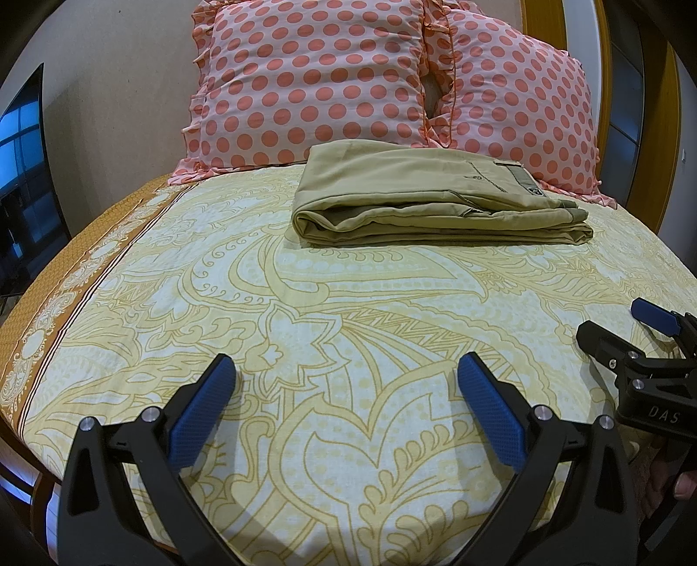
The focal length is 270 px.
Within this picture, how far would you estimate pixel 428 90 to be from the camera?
0.430 metres

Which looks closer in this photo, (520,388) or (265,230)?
(520,388)

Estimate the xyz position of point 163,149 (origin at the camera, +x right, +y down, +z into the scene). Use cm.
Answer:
(-44.7, -33.0, 47.4)

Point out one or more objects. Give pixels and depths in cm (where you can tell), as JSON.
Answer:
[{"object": "yellow patterned sheet", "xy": [348, 304], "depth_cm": 15.0}, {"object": "dark screen", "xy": [21, 144]}]

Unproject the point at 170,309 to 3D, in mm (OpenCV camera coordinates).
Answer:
(-113, 16, 145)

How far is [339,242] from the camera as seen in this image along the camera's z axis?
20.1cm

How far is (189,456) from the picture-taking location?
6.1 cm

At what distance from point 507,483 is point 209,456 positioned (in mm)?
119

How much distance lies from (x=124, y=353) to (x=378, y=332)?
15.0 cm

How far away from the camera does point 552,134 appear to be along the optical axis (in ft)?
1.089

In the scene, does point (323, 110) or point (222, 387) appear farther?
point (323, 110)

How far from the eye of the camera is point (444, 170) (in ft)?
0.976

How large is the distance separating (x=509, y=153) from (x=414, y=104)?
0.192 metres

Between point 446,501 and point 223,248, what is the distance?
219 millimetres

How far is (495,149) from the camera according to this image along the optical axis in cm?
37.8

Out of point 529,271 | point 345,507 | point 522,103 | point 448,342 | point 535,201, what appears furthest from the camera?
point 522,103

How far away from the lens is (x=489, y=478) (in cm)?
7.2

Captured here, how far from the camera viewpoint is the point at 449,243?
0.205m
